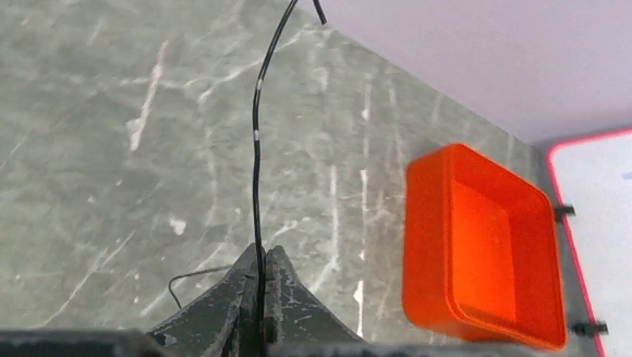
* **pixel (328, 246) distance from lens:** 422 mm
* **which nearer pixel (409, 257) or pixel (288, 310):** pixel (288, 310)
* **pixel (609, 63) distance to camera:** 570 mm
